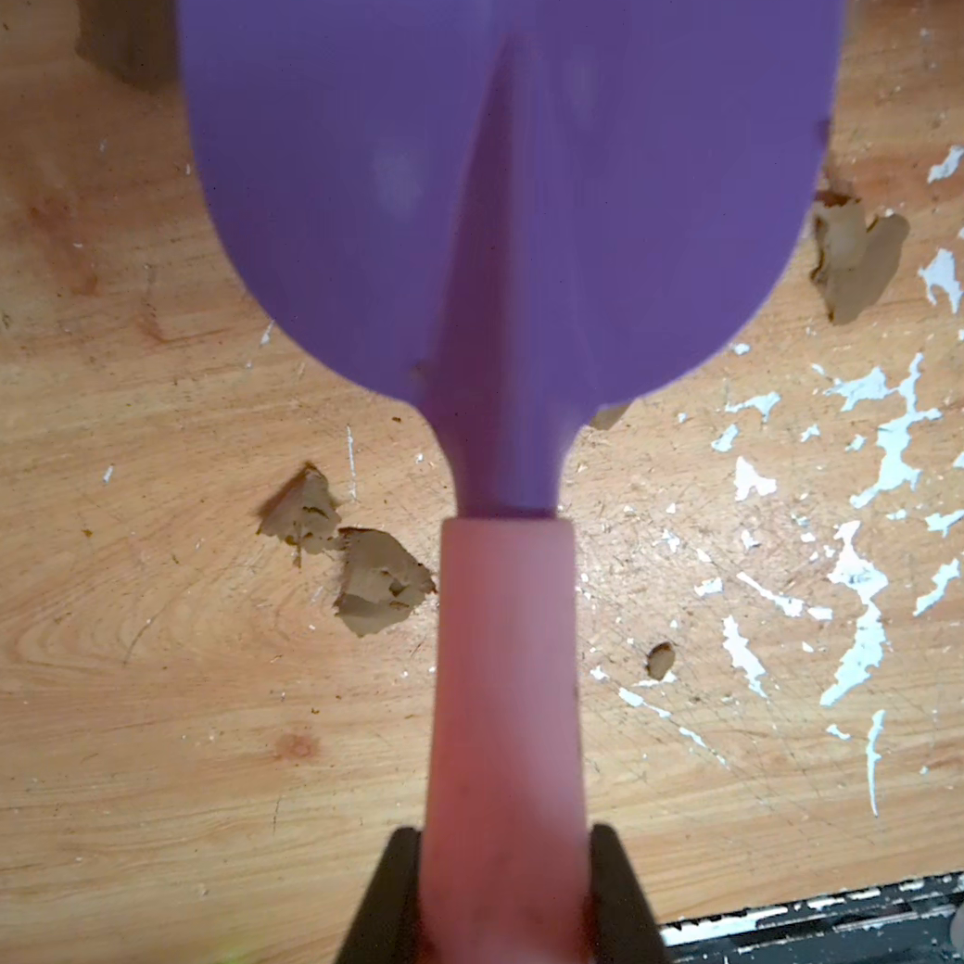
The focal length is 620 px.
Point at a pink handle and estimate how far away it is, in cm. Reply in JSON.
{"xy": [505, 950], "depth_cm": 6.4}
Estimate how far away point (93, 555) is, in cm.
20.1
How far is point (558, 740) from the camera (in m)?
0.070
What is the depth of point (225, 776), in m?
0.232
